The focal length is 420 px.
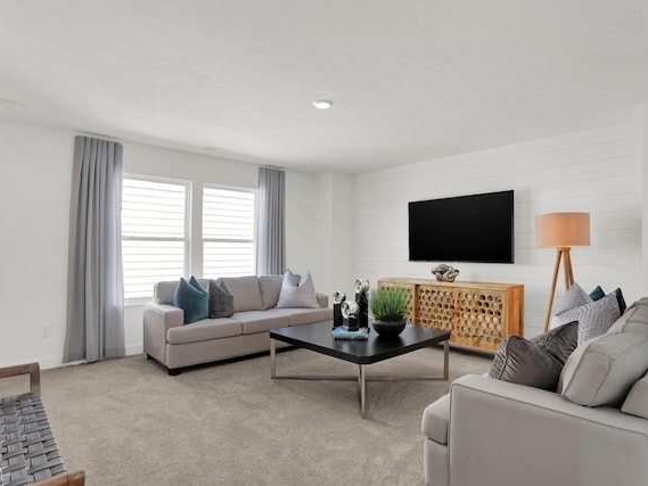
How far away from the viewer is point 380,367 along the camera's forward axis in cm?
405

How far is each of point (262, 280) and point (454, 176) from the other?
276 centimetres

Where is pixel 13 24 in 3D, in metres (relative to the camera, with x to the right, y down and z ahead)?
(-1.70, -1.20, 2.33)

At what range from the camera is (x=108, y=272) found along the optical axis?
4481mm

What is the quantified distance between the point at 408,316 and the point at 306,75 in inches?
128

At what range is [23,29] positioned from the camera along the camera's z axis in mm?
2370

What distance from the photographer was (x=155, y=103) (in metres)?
3.48

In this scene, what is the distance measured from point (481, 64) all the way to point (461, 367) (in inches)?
112

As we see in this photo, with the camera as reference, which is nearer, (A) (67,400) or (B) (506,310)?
(A) (67,400)

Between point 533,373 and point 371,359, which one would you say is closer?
point 533,373

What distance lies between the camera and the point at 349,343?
3.30 meters

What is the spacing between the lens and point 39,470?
5.14ft

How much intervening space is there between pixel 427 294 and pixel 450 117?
7.04 ft

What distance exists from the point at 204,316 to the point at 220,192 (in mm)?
1883

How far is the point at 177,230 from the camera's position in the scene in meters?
5.17

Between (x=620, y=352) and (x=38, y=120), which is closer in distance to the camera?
(x=620, y=352)

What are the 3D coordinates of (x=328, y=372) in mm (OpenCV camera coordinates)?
(44, 1212, 3895)

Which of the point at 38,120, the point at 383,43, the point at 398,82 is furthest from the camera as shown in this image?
the point at 38,120

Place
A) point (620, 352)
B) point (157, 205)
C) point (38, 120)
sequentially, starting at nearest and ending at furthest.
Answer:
point (620, 352) → point (38, 120) → point (157, 205)

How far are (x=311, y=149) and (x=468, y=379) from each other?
3.76 m

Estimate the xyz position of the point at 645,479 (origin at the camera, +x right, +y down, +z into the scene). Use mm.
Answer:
(998, 736, 1274)

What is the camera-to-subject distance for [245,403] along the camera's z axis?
125 inches

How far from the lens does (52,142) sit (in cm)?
428
